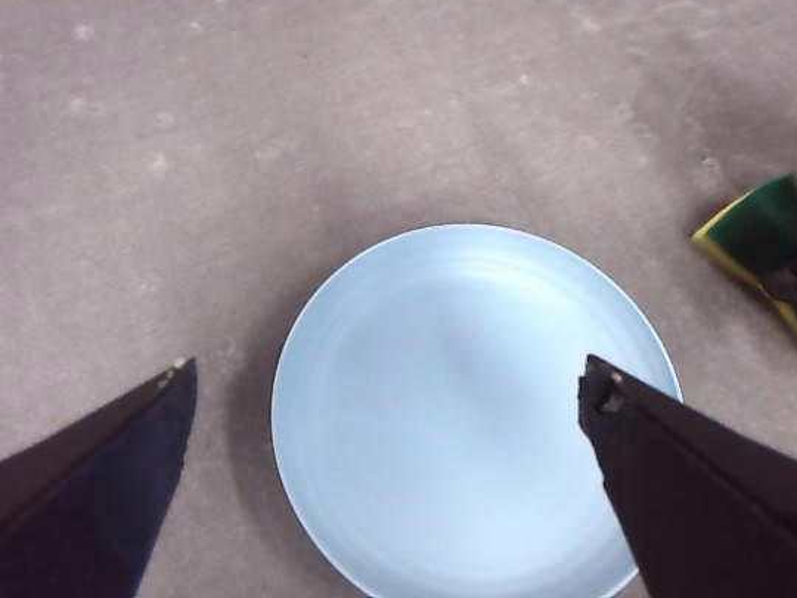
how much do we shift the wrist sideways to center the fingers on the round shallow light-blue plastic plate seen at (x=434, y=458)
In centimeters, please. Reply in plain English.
2.2 cm to the right to line up with the round shallow light-blue plastic plate.
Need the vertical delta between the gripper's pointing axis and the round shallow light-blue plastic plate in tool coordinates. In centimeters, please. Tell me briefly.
Roughly 15.0 cm down.
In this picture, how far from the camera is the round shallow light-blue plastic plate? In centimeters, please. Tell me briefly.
34.1 cm, roughly.
